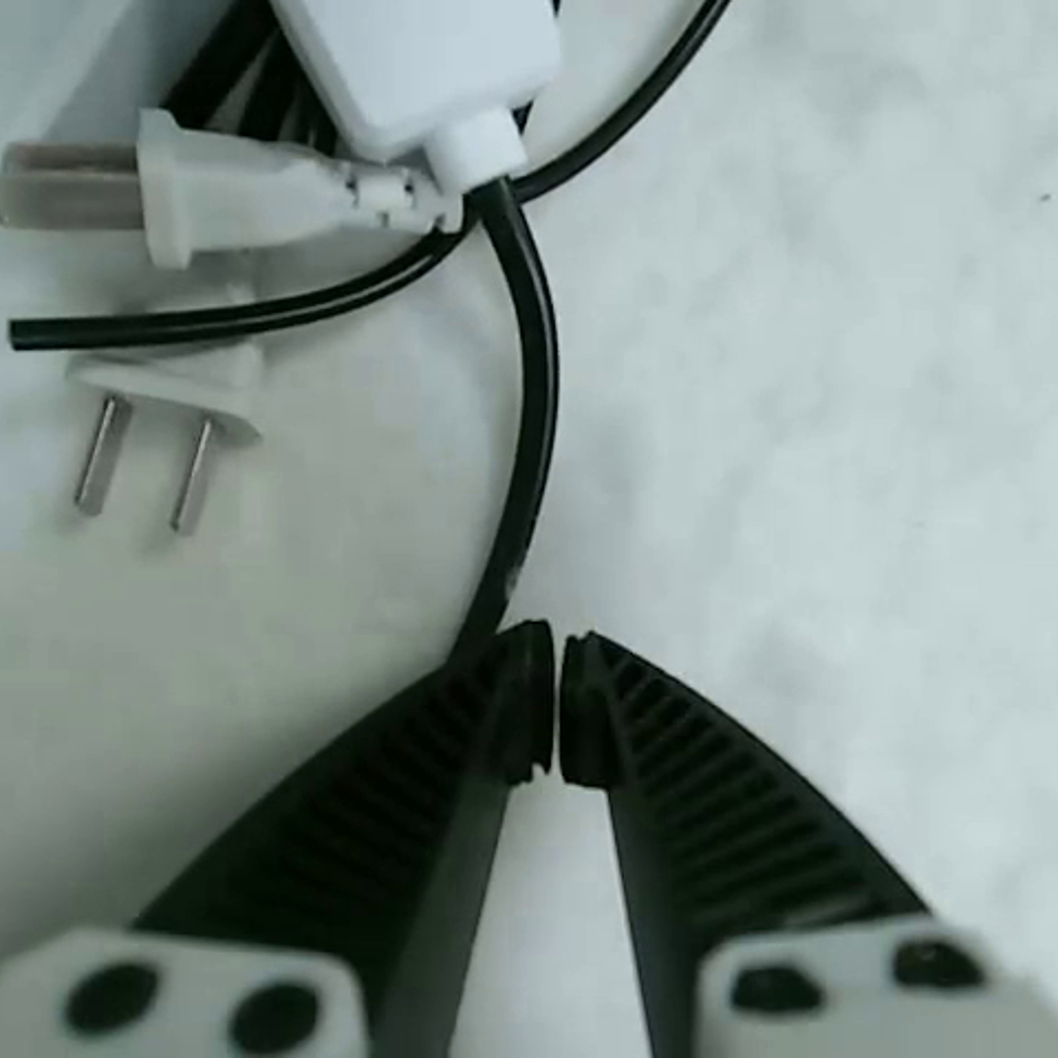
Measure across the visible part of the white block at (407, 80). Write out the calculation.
Real size ≈ 2.7 cm
Edges: (311, 80), (549, 80)
Size in the image = 549 − 311 = 238 px
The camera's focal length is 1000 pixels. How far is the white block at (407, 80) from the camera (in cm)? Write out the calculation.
Depth = focal length × real size / size in the image = 1000 × 2.7 / 238 = 11.3 cm
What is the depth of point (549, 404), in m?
0.14
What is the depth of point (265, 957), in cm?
7.5
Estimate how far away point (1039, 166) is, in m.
0.14
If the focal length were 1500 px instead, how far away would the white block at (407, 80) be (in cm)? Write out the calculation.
Depth = focal length × real size / size in the image = 1500 × 2.7 / 238 = 17.0 cm
